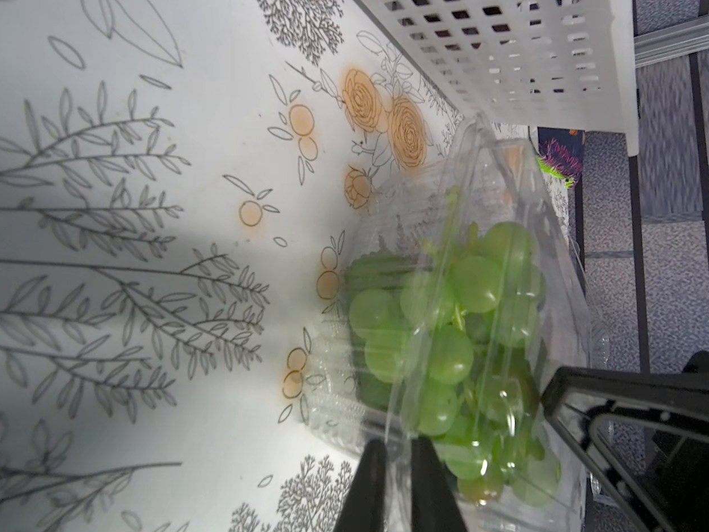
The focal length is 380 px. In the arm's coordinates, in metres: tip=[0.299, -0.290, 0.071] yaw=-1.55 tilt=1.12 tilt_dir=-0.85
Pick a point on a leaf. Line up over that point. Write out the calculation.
Leaf: at (140, 26)
Where the gripper would land: (254, 419)
Error right in the picture ≈ -0.043 m
Error up in the picture ≈ 0.104 m
Picture right, in the arm's axes = (cos(yaw), sin(yaw)) = (cos(-1.55), sin(-1.55)) = (0.021, -1.000)
Picture up, in the arm's axes = (-sin(yaw), cos(yaw)) = (1.000, 0.021)
Move = error right * picture right + error up * picture up = -0.043 * (0.021, -1.000) + 0.104 * (1.000, 0.021) = (0.103, 0.045) m
New position = tip + move = (0.299, -0.290) + (0.103, 0.045) = (0.402, -0.245) m
Distance to move = sqrt(0.103^2 + 0.045^2) = 0.112 m
Lined up to begin with (within 0.02 m)? 0.112 >= 0.02, so no
